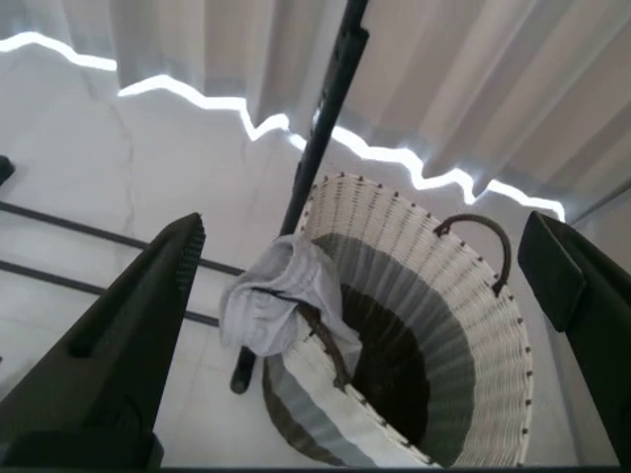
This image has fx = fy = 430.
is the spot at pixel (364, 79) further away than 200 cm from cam No
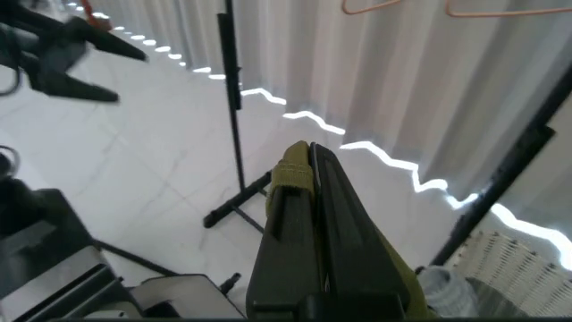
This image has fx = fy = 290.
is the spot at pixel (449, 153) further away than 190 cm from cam No
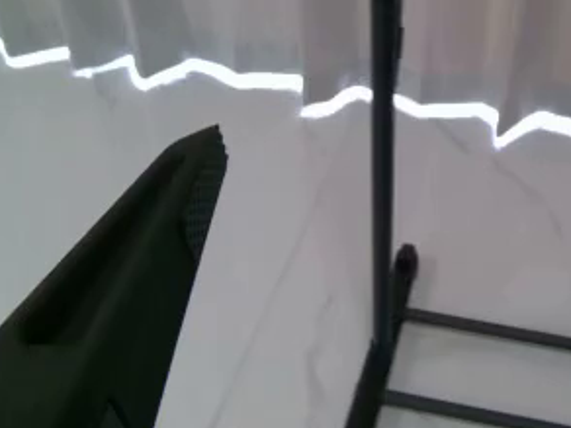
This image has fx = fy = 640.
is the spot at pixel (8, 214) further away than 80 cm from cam Yes
